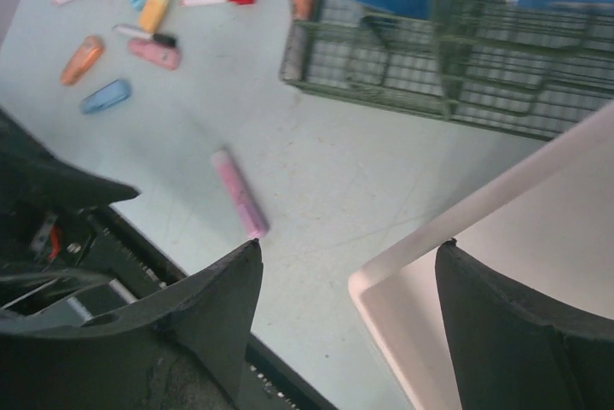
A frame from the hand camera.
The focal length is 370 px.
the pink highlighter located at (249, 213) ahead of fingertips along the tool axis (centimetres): 18.2
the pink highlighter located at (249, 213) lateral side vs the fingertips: left
